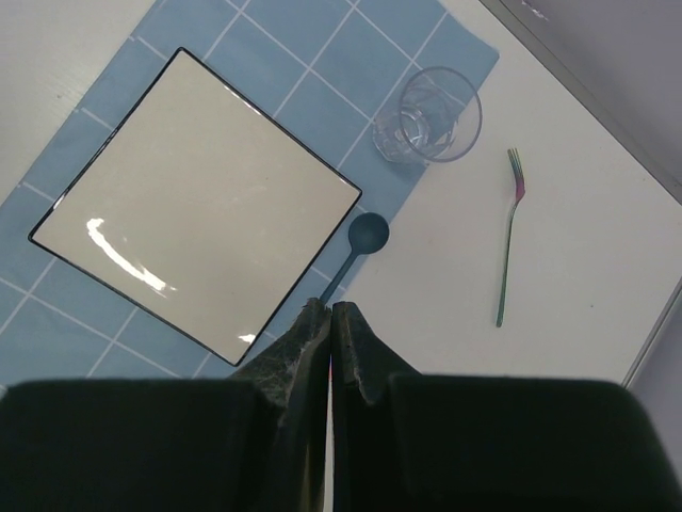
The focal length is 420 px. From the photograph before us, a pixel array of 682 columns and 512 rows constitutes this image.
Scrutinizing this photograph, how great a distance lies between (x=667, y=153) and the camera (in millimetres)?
559

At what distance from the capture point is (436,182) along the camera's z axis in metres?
0.471

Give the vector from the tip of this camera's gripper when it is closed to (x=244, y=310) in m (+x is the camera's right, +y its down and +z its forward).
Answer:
(-0.089, 0.038, 0.259)

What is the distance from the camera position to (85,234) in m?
0.363

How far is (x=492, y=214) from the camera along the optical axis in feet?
1.623

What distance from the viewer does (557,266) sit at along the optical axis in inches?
20.77

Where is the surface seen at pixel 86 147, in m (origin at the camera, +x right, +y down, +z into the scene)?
(-0.226, -0.094, 0.372)

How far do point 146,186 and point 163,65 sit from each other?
0.373ft

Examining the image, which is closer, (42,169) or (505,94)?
(42,169)

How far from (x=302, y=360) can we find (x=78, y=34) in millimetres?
414

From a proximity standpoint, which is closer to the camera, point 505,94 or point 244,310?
point 244,310

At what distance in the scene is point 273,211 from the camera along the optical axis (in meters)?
0.410

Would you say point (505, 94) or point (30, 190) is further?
point (505, 94)

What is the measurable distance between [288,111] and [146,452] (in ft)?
1.382

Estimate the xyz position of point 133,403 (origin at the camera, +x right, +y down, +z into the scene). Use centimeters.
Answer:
(-1.6, 1.2, 3.2)

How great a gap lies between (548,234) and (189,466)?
22.12 inches

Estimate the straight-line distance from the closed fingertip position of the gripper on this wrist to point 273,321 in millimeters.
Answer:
291

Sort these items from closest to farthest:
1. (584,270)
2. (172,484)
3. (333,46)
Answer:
1. (172,484)
2. (333,46)
3. (584,270)

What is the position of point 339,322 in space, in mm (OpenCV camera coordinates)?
(0, 19, 116)

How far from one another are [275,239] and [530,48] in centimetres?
37.8

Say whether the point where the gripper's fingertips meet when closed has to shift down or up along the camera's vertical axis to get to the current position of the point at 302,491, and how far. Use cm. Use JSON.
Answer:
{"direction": "down", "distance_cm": 1.9}

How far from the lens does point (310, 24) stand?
418mm

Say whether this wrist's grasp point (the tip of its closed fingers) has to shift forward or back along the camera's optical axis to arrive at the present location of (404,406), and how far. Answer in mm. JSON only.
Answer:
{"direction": "back", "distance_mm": 116}

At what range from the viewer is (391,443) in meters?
0.037

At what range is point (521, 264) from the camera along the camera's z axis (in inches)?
20.15

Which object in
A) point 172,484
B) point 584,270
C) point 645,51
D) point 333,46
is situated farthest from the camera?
point 584,270

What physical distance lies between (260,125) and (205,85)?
0.059 meters
